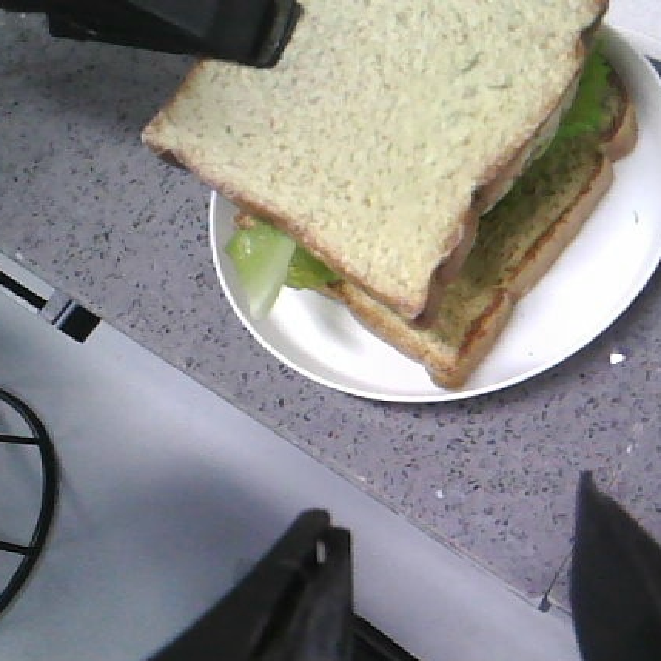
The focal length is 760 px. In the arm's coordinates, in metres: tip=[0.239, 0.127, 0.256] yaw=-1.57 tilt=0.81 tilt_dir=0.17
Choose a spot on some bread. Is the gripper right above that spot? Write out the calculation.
Bread: at (372, 125)
Spot straight below the gripper: (540, 635)
Gap right in the image ≈ -0.036 m
Gap up in the image ≈ 0.147 m
Image right, in the arm's axes = (cos(yaw), sin(yaw)) = (cos(-1.57), sin(-1.57)) = (0.001, -1.000)
Image up, in the arm's axes = (-sin(yaw), cos(yaw)) = (1.000, 0.001)
Move = gap right * image right + gap up * image up = -0.036 * (0.001, -1.000) + 0.147 * (1.000, 0.001) = (0.147, 0.036) m
Goal = tip + move = (0.239, 0.127) + (0.147, 0.036) = (0.386, 0.163) m
Length of the move = sqrt(0.147^2 + 0.036^2) = 0.151 m
Lined up (within 0.02 m)? 0.151 >= 0.02, so no
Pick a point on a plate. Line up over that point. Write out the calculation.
Plate: at (601, 262)
Spot straight below the gripper: (540, 635)
Gap right in the image ≈ 0.032 m
Gap up in the image ≈ 0.127 m
Image right, in the arm's axes = (cos(yaw), sin(yaw)) = (cos(-1.57), sin(-1.57)) = (0.001, -1.000)
Image up, in the arm's axes = (-sin(yaw), cos(yaw)) = (1.000, 0.001)
Move = gap right * image right + gap up * image up = 0.032 * (0.001, -1.000) + 0.127 * (1.000, 0.001) = (0.127, -0.032) m
Goal = tip + move = (0.239, 0.127) + (0.127, -0.032) = (0.366, 0.095) m
Length of the move = sqrt(0.127^2 + (-0.032)^2) = 0.131 m
Lined up before moving (within 0.02 m)? 0.131 >= 0.02, so no
